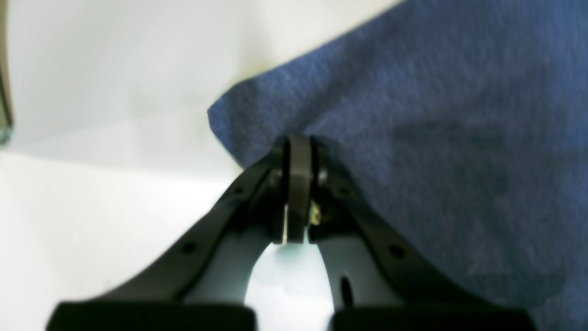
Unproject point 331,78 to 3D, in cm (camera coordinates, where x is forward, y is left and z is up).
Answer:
(12.8, -1.7, 4.6)

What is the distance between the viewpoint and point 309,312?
5.42 inches

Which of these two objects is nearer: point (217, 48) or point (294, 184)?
point (294, 184)

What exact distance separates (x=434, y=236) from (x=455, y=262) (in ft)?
0.054

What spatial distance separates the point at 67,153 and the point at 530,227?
26.3 centimetres

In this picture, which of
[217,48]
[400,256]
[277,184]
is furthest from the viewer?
[217,48]

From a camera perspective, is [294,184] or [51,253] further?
[51,253]

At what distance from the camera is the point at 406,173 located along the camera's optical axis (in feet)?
0.419

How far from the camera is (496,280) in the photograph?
0.408 ft

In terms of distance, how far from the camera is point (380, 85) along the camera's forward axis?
0.411 feet

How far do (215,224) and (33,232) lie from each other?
0.579ft

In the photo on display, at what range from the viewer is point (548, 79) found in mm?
117

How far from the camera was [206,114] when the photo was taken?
141mm

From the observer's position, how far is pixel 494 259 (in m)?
0.124

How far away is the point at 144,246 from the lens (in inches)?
5.90

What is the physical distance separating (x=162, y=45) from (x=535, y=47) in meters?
0.193

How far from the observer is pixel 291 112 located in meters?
0.133

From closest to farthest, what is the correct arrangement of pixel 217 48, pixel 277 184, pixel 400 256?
pixel 400 256
pixel 277 184
pixel 217 48

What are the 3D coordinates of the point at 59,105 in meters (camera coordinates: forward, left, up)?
(0.152, 0.148, 0.039)

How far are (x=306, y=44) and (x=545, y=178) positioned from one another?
0.444 feet

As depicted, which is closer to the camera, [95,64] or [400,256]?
[400,256]

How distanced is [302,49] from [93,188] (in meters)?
0.151

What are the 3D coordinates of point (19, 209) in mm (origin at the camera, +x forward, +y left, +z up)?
(160, 184, -27)
